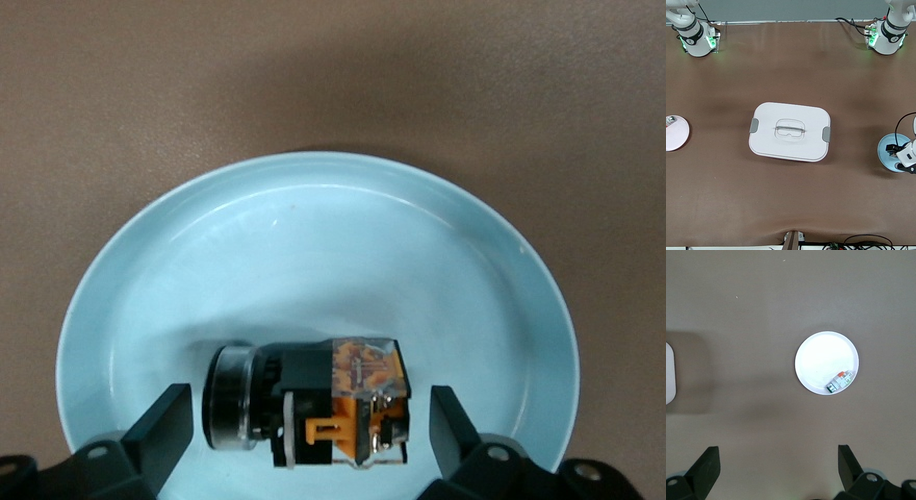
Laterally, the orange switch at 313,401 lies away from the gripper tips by 0.003 m right.
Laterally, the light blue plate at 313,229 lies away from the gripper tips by 0.002 m right.
